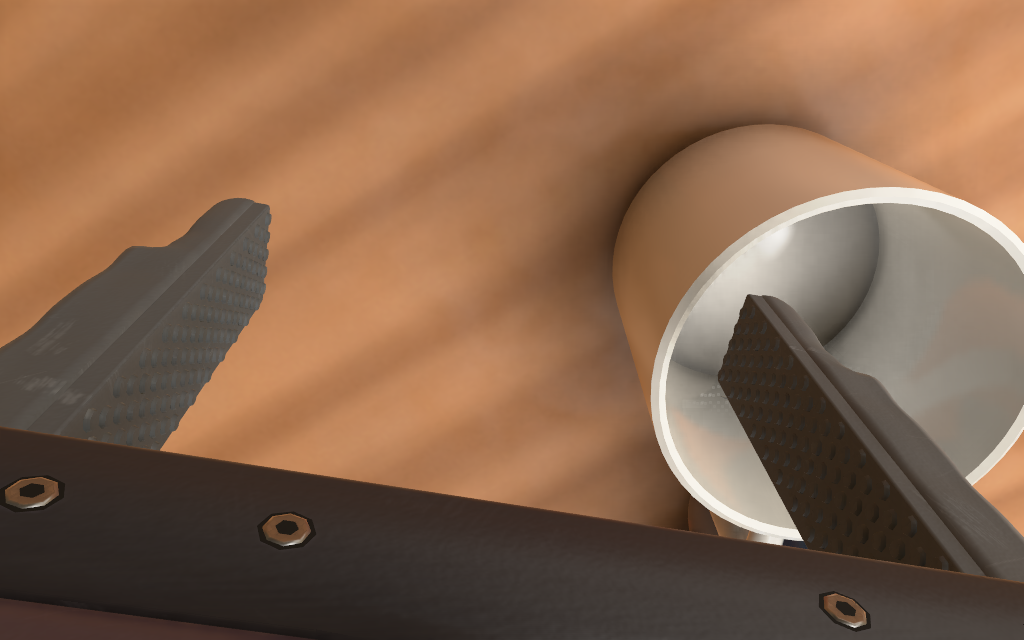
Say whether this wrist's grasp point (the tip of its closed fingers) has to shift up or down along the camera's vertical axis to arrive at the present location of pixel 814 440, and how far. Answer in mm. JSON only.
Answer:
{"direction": "down", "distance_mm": 27}

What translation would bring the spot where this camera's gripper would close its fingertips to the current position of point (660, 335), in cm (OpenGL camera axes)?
(4.1, -1.0, -2.7)

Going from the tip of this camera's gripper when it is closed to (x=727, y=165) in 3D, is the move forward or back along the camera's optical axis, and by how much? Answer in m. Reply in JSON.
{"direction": "forward", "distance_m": 0.061}

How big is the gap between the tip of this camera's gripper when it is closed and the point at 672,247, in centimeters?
6.8

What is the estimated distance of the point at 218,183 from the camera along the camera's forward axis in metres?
0.293

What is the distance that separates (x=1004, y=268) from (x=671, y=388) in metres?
0.113

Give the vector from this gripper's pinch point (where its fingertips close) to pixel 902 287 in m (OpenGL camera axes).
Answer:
(0.143, 0.006, -0.100)

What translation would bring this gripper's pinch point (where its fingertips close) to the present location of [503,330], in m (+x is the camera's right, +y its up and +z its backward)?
(-0.002, -0.010, -0.134)

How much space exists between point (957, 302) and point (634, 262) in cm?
10.3

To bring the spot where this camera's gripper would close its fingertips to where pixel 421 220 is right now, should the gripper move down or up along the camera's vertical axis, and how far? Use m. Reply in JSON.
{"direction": "up", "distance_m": 0.032}

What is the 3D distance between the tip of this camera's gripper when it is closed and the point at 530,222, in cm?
12.0

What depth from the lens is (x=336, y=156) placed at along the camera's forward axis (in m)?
0.290

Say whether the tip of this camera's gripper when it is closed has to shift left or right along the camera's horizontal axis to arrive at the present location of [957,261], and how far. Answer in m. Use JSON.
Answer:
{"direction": "right", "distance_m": 0.139}

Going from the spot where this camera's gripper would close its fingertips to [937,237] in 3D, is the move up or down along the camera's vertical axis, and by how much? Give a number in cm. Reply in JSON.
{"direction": "up", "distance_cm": 2.1}

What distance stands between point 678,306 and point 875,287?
5.39 inches

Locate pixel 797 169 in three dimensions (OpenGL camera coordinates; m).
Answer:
(0.080, 0.042, -0.221)

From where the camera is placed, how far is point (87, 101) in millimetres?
280

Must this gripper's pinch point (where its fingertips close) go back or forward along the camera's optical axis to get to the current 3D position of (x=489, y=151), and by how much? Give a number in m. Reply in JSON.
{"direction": "forward", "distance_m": 0.104}

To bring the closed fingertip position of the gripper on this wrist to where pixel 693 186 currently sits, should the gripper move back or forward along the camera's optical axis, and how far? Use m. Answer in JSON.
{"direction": "forward", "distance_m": 0.064}

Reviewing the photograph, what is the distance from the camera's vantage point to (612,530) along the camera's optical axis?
0.249 ft
